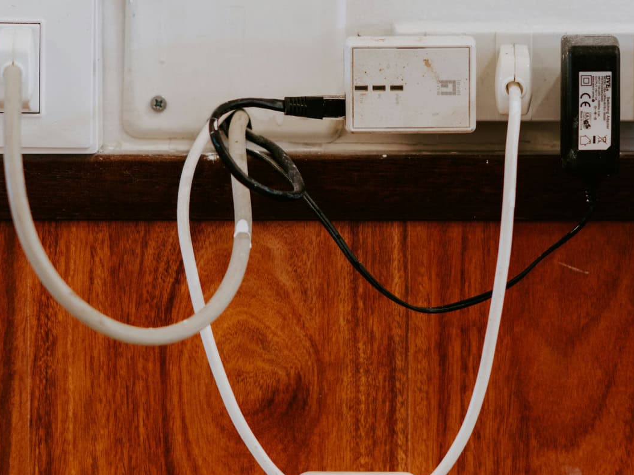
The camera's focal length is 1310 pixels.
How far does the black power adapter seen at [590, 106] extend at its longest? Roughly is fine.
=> 71 millimeters.
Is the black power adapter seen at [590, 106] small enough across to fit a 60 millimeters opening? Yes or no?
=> Yes.
